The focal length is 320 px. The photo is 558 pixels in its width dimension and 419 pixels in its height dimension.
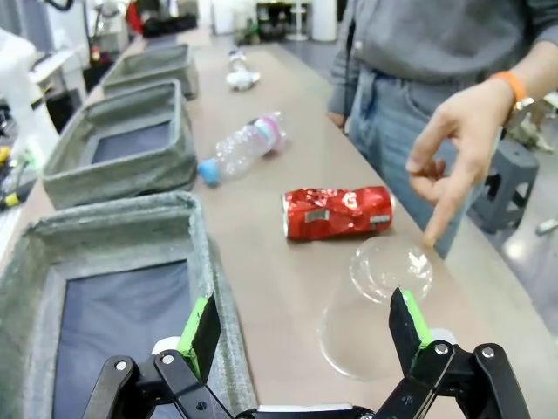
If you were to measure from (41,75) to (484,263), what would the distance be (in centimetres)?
300.2

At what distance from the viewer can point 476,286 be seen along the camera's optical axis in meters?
1.373

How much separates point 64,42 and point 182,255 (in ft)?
9.439

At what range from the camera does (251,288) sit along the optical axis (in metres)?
0.322

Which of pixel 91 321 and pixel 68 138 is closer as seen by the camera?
pixel 91 321

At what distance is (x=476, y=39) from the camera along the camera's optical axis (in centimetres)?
34.4

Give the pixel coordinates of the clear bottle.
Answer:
(376,298)

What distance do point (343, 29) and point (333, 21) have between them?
5281 millimetres

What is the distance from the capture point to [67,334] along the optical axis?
0.270 metres

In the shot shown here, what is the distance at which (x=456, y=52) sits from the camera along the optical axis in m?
0.369

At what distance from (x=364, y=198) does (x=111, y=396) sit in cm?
31.6

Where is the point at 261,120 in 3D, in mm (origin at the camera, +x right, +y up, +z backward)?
(-25, 146, -473)

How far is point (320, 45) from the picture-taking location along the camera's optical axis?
4.693 metres

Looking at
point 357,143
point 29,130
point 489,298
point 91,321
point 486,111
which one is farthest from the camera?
point 489,298

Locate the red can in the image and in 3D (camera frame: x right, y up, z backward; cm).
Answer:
[337, 212], at (6.5, 0.5, -34.3)

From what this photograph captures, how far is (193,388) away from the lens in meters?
0.083

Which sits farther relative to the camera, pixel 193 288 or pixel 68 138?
pixel 68 138

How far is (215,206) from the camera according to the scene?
1.370ft

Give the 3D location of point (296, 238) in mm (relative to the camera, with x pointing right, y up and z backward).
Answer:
(22, -24, -355)
